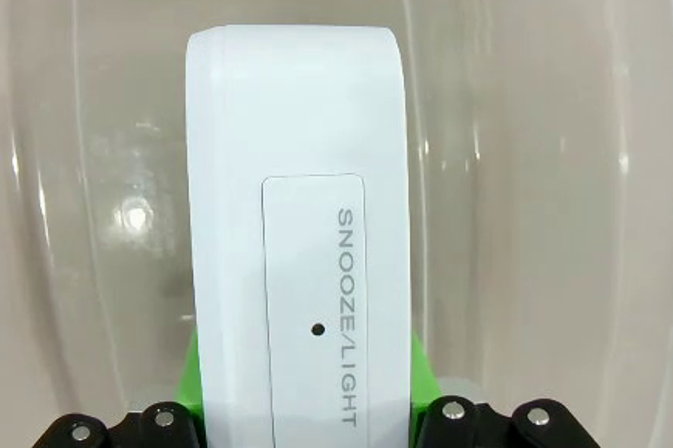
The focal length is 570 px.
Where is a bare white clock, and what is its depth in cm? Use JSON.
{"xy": [294, 319], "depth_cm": 10.7}
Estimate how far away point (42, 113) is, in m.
0.182
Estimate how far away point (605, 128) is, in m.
0.135
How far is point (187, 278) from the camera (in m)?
0.192
